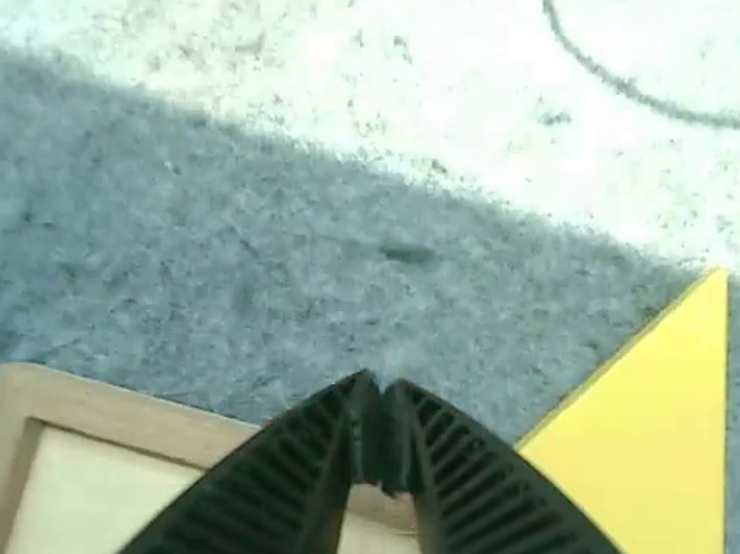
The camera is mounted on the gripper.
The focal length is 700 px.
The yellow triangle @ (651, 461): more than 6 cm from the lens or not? Yes.
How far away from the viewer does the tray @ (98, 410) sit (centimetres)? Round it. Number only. 17
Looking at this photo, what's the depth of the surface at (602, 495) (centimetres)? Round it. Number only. 15
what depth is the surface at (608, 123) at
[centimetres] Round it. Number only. 17
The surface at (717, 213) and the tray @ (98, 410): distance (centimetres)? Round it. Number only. 15
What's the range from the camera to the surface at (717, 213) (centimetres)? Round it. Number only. 16
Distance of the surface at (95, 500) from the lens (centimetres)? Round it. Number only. 17
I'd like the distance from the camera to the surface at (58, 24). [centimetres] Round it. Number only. 18
